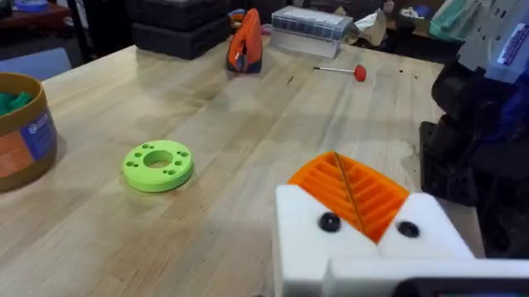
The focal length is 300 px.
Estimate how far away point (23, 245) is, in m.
0.306
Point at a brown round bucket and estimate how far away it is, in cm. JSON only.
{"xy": [28, 133], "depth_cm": 34.2}
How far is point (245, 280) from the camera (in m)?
0.296
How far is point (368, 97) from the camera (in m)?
0.640
